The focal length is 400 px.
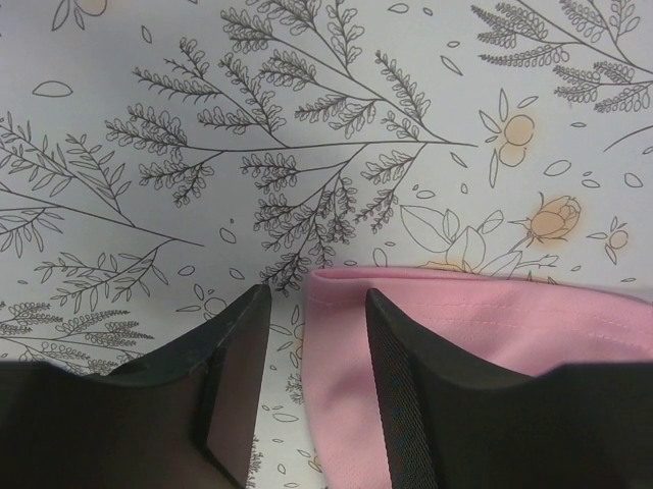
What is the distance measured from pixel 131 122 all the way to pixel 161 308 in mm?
67

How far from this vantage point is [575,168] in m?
0.142

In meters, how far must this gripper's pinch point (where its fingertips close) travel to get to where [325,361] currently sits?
0.031

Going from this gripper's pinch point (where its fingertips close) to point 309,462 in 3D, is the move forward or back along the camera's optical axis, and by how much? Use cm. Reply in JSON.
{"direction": "forward", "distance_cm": 3.8}

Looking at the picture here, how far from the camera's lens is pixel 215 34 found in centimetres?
11.8

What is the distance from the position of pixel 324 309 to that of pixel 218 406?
0.268ft

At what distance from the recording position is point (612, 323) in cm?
16.5

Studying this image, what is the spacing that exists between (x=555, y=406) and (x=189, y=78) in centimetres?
12.5

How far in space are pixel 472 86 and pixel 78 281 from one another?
0.153 m

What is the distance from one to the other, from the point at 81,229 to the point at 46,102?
0.137 ft

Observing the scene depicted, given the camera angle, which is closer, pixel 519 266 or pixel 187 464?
pixel 187 464

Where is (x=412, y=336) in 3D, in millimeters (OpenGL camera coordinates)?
(22, -21, -94)

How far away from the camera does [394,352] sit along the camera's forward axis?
85 mm

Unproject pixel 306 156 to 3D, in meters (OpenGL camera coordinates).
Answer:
(-0.004, 0.031, -0.134)

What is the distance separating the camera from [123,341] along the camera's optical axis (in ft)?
0.510

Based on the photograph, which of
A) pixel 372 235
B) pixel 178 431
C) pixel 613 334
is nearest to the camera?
pixel 178 431

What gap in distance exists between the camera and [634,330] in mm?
168

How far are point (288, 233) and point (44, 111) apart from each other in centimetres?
8.6

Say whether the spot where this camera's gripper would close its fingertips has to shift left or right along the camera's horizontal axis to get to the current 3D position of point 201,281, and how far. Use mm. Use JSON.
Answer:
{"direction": "left", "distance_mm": 42}

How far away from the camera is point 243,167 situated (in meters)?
0.134

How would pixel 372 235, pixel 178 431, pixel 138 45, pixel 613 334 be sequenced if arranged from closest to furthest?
pixel 178 431
pixel 138 45
pixel 372 235
pixel 613 334

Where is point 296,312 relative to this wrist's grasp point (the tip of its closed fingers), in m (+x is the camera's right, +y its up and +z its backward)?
(-0.007, -0.007, -0.007)

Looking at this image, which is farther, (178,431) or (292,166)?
(292,166)

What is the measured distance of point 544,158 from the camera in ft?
0.459

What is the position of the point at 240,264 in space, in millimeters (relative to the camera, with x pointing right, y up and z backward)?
(-29, -6, -147)

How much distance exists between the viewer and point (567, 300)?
0.160m
